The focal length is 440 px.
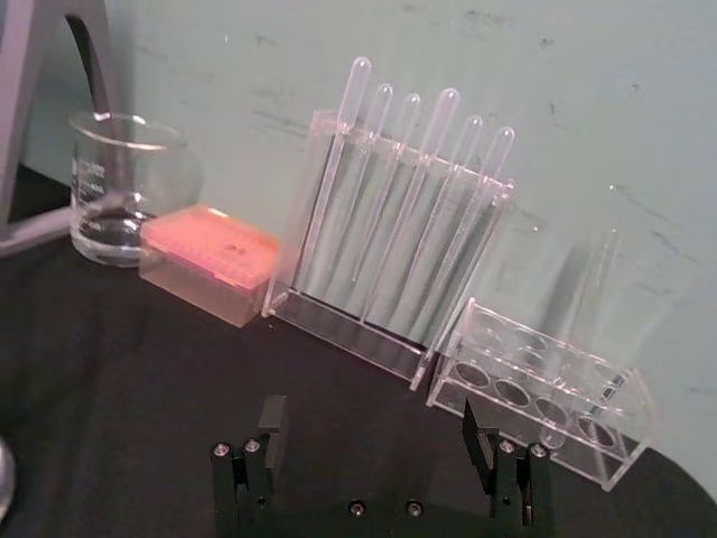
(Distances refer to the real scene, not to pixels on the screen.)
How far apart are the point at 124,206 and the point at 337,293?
21.1 cm

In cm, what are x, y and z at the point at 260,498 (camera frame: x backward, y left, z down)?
(-12.4, 2.7, 6.5)

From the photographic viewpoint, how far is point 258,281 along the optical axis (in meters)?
0.371

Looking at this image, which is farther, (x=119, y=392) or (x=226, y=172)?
(x=226, y=172)

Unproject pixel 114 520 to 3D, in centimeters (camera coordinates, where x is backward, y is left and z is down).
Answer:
(-22.1, 12.2, 12.7)

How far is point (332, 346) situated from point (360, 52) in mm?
253

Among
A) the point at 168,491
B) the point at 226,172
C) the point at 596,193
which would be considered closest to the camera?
the point at 168,491

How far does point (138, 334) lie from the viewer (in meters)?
0.336

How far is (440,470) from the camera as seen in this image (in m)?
0.309

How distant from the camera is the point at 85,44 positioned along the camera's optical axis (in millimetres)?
371

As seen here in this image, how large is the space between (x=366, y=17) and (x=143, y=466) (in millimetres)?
357

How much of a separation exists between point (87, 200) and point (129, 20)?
0.607 ft

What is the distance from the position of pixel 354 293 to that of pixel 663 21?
32.2cm

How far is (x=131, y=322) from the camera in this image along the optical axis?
34.7 centimetres

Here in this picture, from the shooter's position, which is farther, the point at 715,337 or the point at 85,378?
the point at 715,337

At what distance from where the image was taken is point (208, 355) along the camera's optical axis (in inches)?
13.40

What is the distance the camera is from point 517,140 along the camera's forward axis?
0.352m

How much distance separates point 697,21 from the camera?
0.292m

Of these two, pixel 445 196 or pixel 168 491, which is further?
pixel 445 196

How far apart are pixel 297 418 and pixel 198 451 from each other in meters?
0.071

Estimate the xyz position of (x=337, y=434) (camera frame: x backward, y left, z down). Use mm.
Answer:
(-311, 13, 116)

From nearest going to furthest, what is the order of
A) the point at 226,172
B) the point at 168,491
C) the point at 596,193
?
the point at 168,491 < the point at 596,193 < the point at 226,172

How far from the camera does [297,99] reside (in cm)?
39.5
